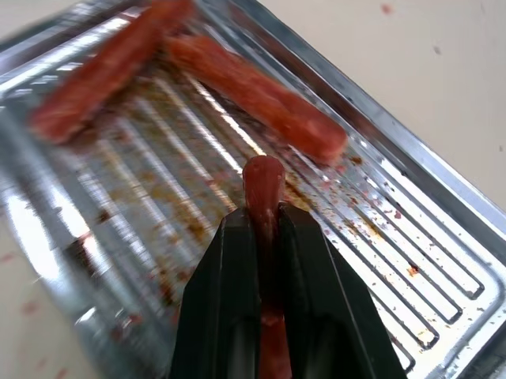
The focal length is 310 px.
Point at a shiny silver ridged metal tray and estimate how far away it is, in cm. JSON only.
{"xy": [145, 185], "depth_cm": 13.4}
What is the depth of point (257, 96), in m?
0.137
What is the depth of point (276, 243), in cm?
8.4
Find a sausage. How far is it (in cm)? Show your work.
Position in the image: (310, 130)
Opposite edges: (174, 37), (342, 152)
Size in pixels = √((342 - 174)² + (152 - 37)²) = 204 px
Physical size ≈ 9.5 cm
Depth = focal length · physical size / size in pixels = 310 · 9.5 / 204 = 14.4 cm
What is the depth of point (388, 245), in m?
0.127
